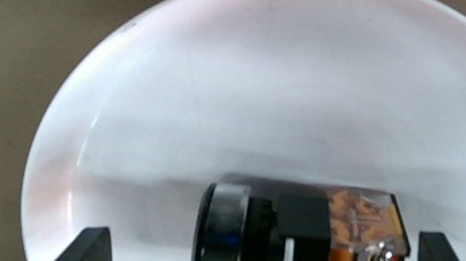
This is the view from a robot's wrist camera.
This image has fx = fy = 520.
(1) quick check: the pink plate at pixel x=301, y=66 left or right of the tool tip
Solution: right
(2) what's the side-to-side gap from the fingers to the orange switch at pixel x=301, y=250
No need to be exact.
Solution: 10 mm to the right
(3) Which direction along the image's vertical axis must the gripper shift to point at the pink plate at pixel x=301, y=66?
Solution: up
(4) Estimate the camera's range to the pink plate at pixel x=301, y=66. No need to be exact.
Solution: 174 mm
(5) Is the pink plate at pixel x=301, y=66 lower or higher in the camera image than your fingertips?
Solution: higher
